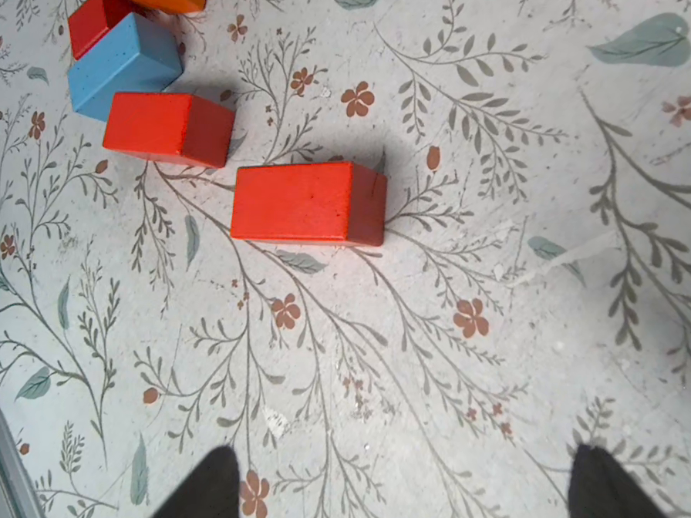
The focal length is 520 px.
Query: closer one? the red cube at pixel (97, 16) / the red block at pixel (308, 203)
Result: Of the red cube at pixel (97, 16) and the red block at pixel (308, 203), nearest the camera position is the red block.
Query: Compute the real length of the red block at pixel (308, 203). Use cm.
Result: The length of the red block at pixel (308, 203) is about 6 centimetres.
